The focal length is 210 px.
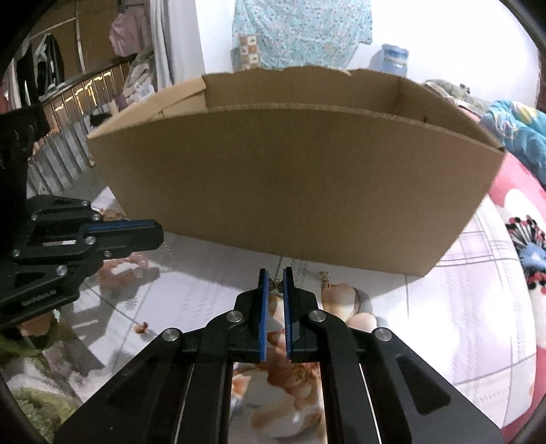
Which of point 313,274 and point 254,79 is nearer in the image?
point 313,274

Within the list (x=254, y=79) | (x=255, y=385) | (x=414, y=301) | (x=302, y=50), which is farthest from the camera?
(x=302, y=50)

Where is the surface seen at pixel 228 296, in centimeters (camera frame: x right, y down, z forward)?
(-3.3, 4.7, 12.8)

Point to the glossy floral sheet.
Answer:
(471,308)

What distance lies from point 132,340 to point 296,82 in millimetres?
302

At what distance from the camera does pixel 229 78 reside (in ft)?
0.732

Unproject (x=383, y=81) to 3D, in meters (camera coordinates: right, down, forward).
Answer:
(0.121, -0.166, 0.180)

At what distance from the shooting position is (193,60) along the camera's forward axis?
119.8 centimetres

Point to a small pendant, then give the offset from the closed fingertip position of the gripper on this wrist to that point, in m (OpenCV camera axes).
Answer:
(275, 286), offset (-0.004, 0.003, 0.000)

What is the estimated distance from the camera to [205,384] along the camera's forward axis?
0.043m

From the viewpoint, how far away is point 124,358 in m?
0.092

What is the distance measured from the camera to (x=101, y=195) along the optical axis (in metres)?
0.223

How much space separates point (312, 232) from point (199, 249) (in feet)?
0.294

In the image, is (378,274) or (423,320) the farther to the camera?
(378,274)

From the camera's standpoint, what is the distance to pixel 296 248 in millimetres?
135

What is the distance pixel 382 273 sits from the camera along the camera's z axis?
0.432ft

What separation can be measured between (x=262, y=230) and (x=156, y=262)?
0.311 feet

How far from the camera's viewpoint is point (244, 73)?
21.5 centimetres

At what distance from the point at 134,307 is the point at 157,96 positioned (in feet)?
0.686
